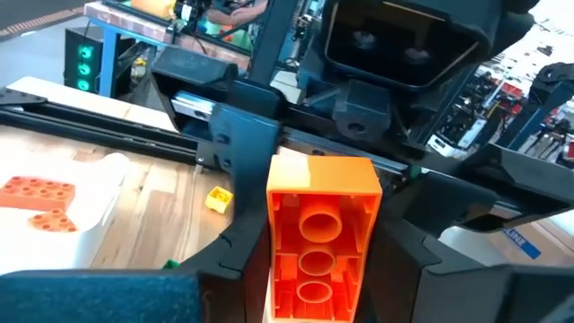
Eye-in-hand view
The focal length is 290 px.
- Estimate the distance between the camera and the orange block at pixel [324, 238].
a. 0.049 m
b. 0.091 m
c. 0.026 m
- b
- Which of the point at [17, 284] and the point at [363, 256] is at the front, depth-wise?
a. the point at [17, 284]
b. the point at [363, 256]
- a
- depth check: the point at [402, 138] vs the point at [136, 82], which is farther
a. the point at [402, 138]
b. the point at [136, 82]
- b
